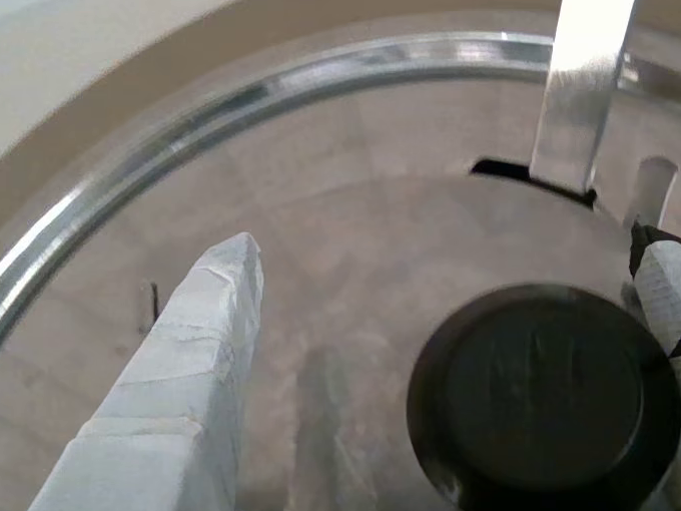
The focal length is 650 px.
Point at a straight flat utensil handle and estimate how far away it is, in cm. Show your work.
Location: (595, 46)
Edges: (554, 41), (624, 54)
Apparent size = √((624 - 554)² + (54 - 41)²) = 71 px
Real size ≈ 1.5 cm
Distance from the camera = focal length · real size / apparent size = 650 · 1.5 / 71 = 13.7 cm
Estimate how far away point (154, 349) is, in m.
0.093
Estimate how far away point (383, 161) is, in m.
0.172
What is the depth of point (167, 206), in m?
0.178
